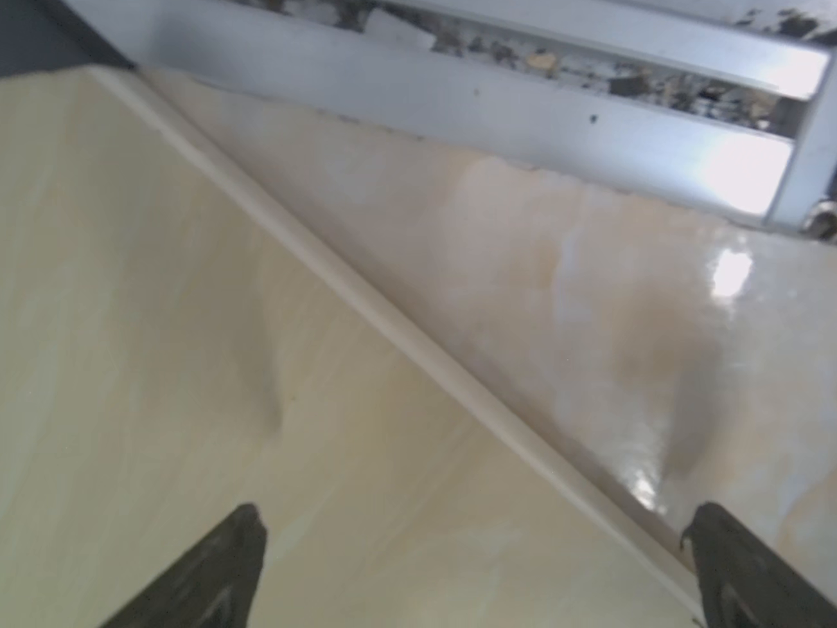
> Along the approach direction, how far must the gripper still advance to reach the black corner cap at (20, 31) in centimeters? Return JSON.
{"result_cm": 4.3}
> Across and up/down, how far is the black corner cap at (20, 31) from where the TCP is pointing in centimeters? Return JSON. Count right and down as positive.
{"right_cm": -10.2, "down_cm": -8.8}
